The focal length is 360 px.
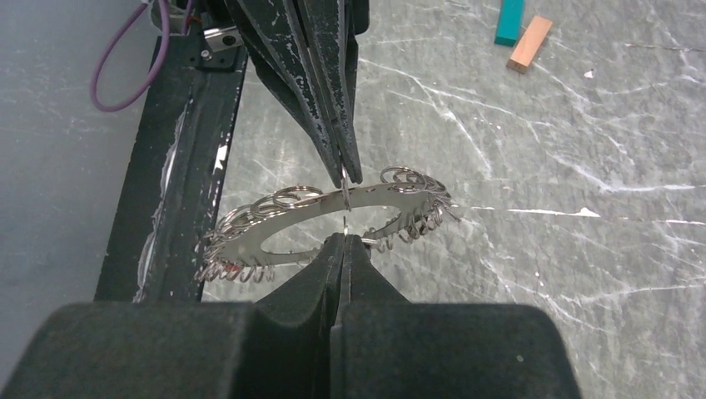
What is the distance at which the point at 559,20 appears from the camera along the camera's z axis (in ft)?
1.529

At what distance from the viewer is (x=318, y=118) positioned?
132 millimetres

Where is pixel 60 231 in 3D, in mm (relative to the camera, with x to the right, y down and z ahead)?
(-352, 40, 420)

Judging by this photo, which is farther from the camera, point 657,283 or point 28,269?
point 28,269

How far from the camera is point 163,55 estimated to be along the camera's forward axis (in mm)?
412

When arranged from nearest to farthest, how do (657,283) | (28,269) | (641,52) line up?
(657,283) → (28,269) → (641,52)

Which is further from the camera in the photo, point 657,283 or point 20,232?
point 20,232

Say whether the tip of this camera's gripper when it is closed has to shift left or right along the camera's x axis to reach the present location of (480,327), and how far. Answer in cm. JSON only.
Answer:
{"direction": "right", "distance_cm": 1.6}

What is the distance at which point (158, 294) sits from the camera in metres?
0.396

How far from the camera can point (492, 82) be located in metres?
0.447

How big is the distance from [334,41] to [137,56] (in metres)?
0.475

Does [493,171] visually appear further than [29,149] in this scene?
No

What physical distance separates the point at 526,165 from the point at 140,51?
1.697ft

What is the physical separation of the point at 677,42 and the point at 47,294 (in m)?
0.810

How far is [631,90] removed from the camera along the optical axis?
436 millimetres

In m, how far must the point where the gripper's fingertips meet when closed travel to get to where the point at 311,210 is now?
0.027

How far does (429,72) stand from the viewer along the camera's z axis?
455 mm

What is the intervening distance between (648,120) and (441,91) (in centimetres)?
24.6

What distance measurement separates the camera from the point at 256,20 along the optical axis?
0.119 meters

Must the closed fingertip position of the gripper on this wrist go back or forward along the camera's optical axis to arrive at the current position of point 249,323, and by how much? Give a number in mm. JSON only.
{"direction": "back", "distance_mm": 116}

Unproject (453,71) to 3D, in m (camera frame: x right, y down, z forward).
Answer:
(0.118, -0.160, 0.454)

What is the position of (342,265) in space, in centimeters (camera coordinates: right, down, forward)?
(-0.5, 2.0, 10.7)

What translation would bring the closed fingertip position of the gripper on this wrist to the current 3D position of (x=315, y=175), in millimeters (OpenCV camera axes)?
(-47, -45, 277)

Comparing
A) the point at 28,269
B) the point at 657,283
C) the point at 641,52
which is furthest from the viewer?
the point at 641,52

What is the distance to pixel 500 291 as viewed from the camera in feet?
1.255

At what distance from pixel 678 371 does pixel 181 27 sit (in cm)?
68.8

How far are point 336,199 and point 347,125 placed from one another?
0.125 feet
